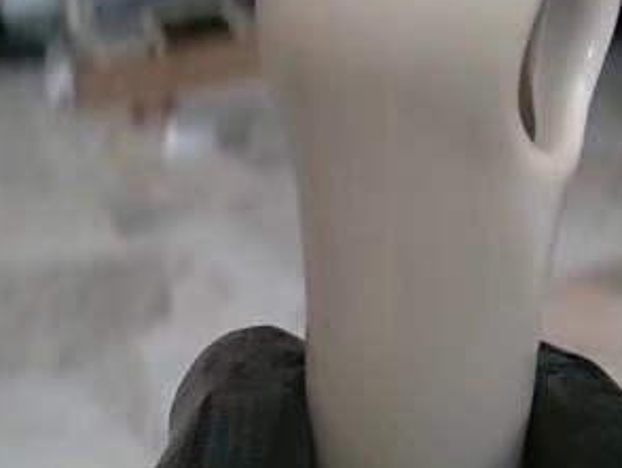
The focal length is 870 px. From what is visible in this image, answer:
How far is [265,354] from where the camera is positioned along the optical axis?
80 millimetres

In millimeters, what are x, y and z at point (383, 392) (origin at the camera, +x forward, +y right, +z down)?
(68, 6, 13)

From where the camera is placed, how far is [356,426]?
70mm

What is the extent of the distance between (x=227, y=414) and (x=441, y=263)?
0.073 ft

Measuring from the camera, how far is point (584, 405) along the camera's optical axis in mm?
73

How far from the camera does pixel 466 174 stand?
6.2 cm

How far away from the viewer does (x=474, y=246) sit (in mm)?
64

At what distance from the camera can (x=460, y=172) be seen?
0.062 meters

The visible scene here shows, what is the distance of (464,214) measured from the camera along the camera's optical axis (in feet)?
0.206

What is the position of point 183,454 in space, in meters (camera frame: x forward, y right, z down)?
(0.068, -0.010, 0.018)

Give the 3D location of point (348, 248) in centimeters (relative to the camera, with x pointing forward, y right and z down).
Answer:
(6.6, 0.3, 0.1)

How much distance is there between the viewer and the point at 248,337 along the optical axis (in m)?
0.085

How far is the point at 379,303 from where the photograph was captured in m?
0.066
